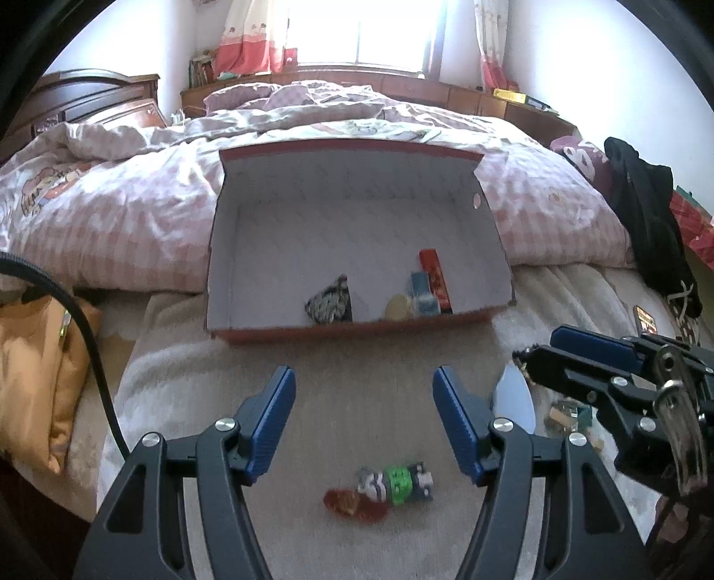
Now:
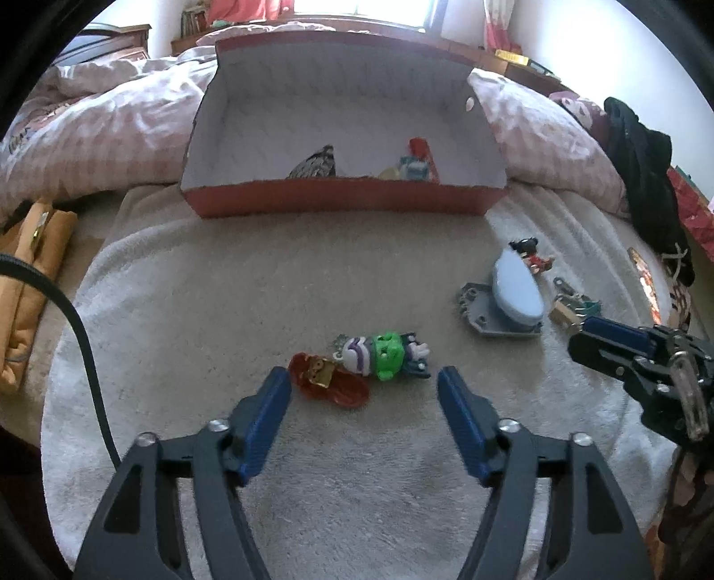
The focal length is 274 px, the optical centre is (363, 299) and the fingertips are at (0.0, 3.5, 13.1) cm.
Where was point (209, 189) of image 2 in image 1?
[235, 331]
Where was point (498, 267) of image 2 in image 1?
[498, 393]
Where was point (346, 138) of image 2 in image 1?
[358, 253]
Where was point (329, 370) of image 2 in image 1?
[355, 498]
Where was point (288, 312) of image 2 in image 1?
[318, 448]
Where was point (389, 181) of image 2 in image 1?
[401, 322]
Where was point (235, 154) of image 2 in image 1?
[251, 272]
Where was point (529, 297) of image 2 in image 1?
[525, 414]
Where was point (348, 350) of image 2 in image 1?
[369, 485]
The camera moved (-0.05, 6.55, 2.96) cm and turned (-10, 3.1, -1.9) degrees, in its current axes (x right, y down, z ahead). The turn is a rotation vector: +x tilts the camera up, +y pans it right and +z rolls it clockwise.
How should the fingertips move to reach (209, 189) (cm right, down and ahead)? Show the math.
Same point in image 1: (235, 331)
Lens distortion: too large to triangulate
Estimated depth ≈ 16.3 cm
Right of the camera ≈ -11.1 cm
Down from the camera ≈ -7.9 cm
Offset = (right, down, depth) - fingertips = (-11.1, -7.9, 16.3) - (0.0, 3.5, 13.1) = (-11.1, -11.4, 3.2) cm
Would closing now pinch that exact spot? no
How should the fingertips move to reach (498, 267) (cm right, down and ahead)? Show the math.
Same point in image 1: (498, 393)
Lens distortion: too large to triangulate
Estimated depth ≈ 17.7 cm
Right of the camera ≈ 9.6 cm
Down from the camera ≈ -2.2 cm
Offset = (right, down, depth) - fingertips = (9.6, -2.2, 17.7) - (0.0, 3.5, 13.1) = (9.6, -5.7, 4.6) cm
Would closing now pinch that exact spot? no
